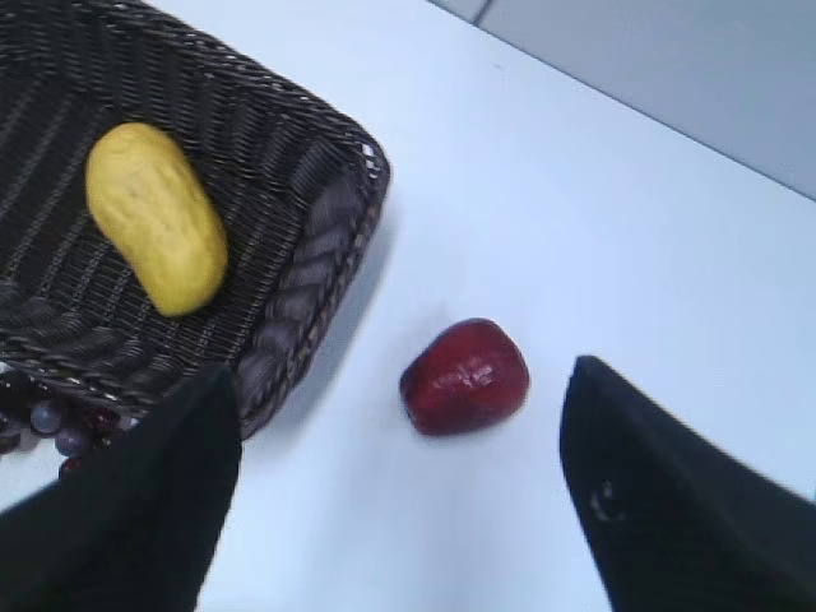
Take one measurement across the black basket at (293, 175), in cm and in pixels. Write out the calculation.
Physical span ≈ 20.1 cm
Opposite edges: (54, 386), (224, 46)
Apparent span = sqrt((224 - 54)^2 + (386 - 46)^2) = 380 px
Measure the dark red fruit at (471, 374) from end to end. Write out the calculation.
Physical span ≈ 7.7 cm
Opposite edges: (407, 403), (520, 353)
Apparent span = sqrt((520 - 407)^2 + (403 - 353)^2) = 124 px
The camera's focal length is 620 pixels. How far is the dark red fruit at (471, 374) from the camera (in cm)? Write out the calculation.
Depth = focal length * physical span / apparent span = 620 * 7.7 / 124 = 38.5 cm
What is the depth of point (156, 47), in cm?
36.4
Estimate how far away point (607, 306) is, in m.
0.482
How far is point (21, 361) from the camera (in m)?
0.301
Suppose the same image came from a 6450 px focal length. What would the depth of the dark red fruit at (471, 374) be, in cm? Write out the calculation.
Depth = focal length * physical span / apparent span = 6450 * 7.7 / 124 = 400.5 cm
